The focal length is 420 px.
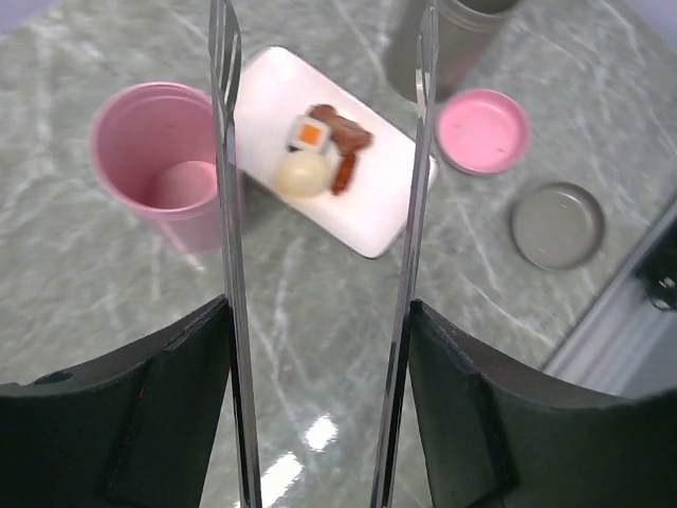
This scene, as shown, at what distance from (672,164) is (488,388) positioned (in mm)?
710

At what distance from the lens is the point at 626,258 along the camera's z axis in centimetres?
54.8

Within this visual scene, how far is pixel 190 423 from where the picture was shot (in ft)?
0.346

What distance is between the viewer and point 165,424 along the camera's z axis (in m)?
0.090

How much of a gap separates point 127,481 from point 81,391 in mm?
23

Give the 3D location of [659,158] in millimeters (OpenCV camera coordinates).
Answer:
(465, -142, 590)

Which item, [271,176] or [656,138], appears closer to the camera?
[271,176]

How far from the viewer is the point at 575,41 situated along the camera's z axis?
60.2 cm

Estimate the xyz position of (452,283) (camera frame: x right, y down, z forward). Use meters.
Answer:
(0.138, 0.032, 0.496)

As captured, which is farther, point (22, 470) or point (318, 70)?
point (318, 70)

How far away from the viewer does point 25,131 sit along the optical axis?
1.445ft

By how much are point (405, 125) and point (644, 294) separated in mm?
387

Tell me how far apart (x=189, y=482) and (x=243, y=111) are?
430 mm

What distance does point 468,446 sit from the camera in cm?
7.9

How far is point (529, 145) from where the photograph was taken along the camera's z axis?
553 mm

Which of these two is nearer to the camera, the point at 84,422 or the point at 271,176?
the point at 84,422

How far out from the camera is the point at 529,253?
1.684 ft

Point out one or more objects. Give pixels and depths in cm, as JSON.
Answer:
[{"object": "open pink cup", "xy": [170, 159], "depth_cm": 42.1}, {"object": "white plate", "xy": [376, 206], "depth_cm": 48.3}, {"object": "cream ball", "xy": [304, 173], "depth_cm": 43.5}, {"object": "rice roll", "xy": [309, 131], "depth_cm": 46.4}]
